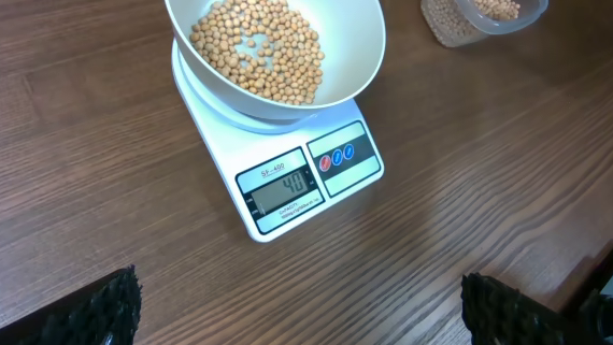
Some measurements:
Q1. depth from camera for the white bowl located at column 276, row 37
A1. About 30.4 cm.

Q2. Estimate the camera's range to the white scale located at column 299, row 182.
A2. About 30.8 cm.

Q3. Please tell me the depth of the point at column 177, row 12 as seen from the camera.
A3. About 23.5 cm.

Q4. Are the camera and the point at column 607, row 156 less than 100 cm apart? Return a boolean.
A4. True

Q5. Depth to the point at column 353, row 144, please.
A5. About 33.7 cm.

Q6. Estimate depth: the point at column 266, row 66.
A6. About 29.5 cm.

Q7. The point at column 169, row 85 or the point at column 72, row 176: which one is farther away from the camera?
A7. The point at column 169, row 85.

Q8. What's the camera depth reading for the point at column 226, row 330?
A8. About 27.5 cm.

